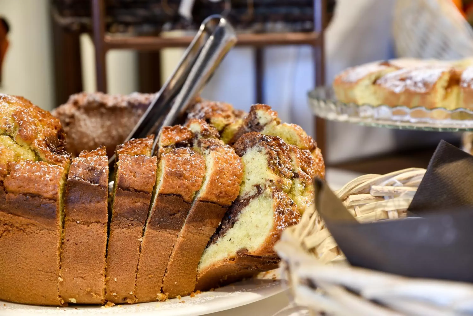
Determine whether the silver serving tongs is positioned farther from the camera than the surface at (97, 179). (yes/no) yes
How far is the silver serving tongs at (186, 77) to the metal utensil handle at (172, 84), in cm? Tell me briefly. Estimated: 1.1 centimeters.
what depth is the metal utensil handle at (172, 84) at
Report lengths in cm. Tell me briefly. Somewhere near 49.0 centimeters.
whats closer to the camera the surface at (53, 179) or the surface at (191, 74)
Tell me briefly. The surface at (53, 179), by the look of it.
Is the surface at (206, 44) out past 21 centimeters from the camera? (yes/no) yes
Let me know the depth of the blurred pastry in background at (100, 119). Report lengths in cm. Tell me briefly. Close to 51.1 centimeters.
